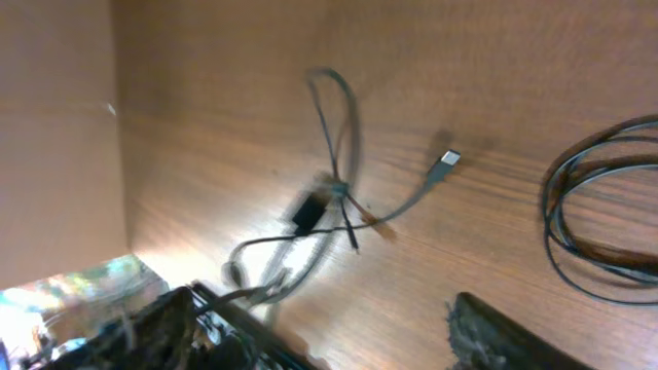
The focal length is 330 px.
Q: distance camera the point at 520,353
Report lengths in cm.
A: About 6.2 cm.
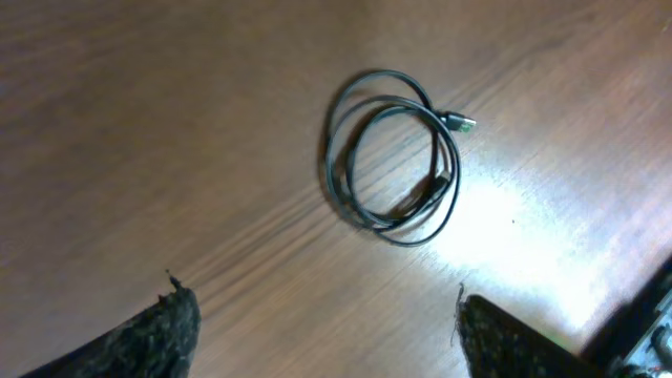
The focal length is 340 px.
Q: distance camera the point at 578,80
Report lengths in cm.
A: About 33.1 cm.
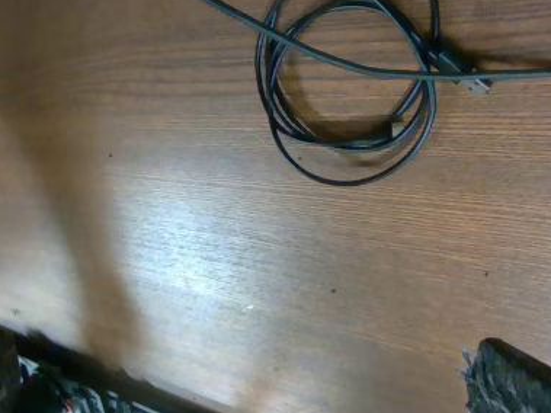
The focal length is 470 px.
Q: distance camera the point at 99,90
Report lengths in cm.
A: About 38.1 cm.
